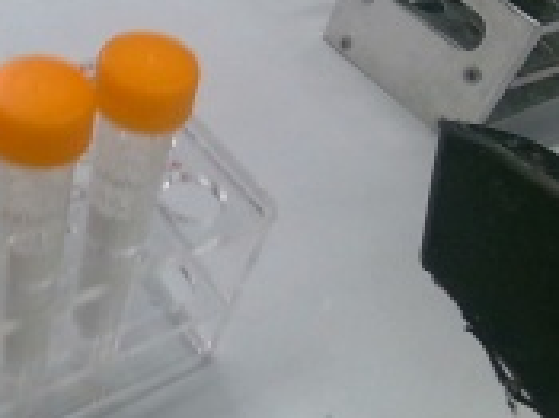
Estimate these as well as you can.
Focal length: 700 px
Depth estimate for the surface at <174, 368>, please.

9.0 inches

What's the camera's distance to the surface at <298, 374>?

9.5 inches

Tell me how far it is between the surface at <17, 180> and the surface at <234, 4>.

11.9 inches

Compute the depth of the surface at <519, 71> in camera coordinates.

13.1 inches

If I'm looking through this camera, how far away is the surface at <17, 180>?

4.9 inches

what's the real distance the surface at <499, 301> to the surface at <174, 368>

6.0 inches

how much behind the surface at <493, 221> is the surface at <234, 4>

12.1 inches

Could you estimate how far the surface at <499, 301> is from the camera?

3.7 inches

